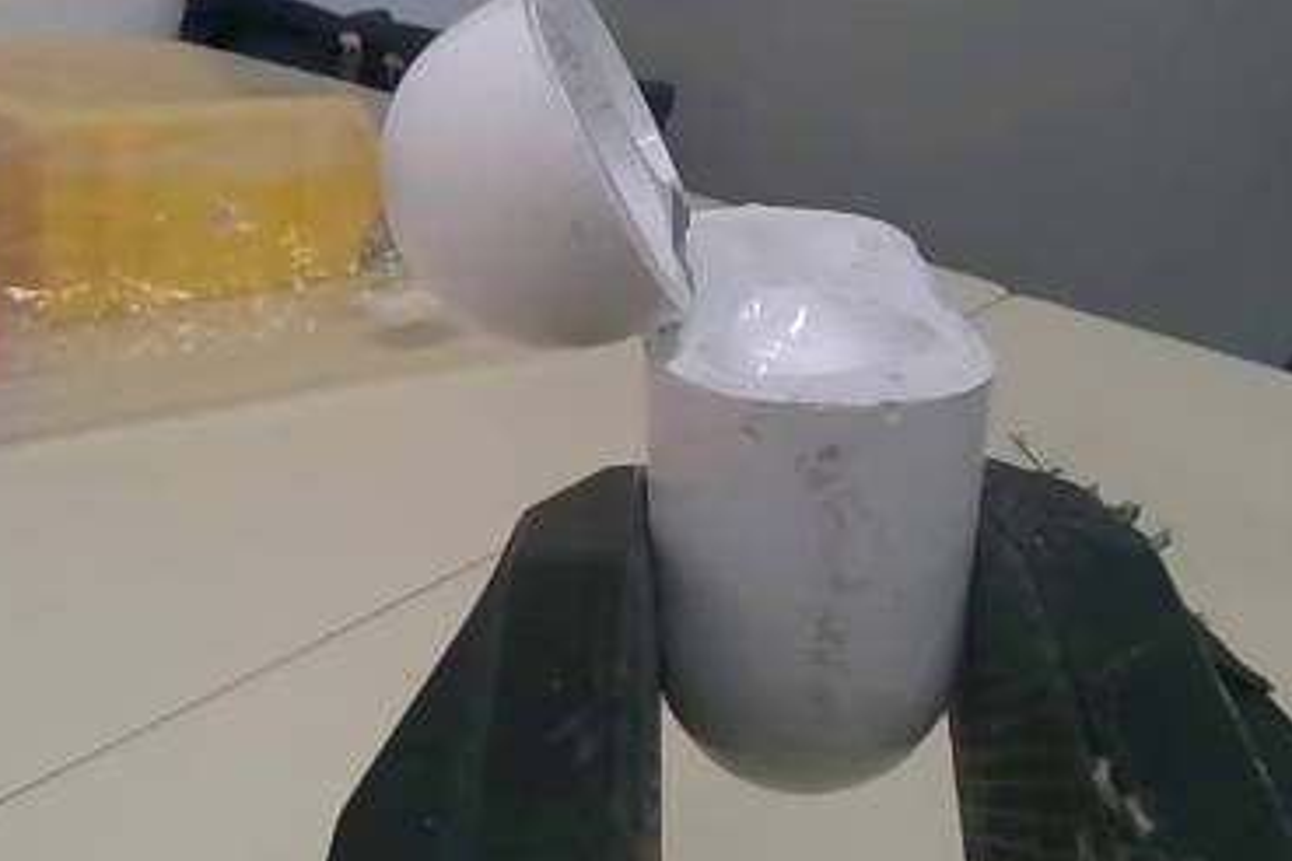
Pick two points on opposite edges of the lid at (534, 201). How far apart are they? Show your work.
Real span ≈ 2.0 cm
Endpoints: (448, 29), (605, 342)
Apparent span = √((605 - 448)² + (342 - 29)²) = 350 px
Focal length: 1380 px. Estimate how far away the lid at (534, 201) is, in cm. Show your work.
Distance from the camera = focal length × real span / apparent span = 1380 × 2.0 / 350 = 7.9 cm
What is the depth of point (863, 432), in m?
0.074
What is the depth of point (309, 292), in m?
0.504
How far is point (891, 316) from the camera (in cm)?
8.1
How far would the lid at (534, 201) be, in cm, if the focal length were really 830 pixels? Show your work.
Distance from the camera = focal length × real span / apparent span = 830 × 2.0 / 350 = 4.7 cm
